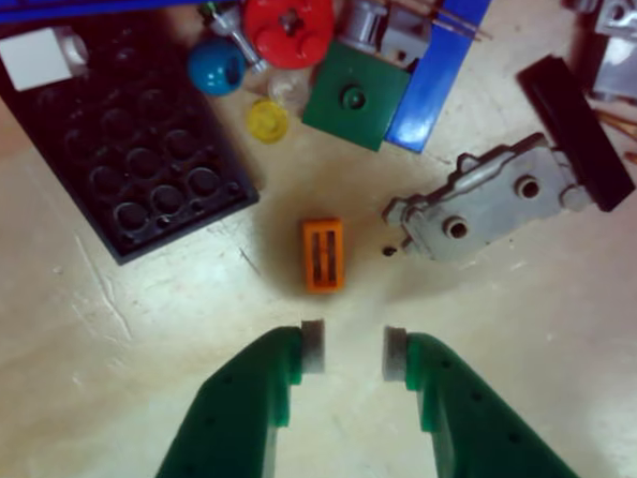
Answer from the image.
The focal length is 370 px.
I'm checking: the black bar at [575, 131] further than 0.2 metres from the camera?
No
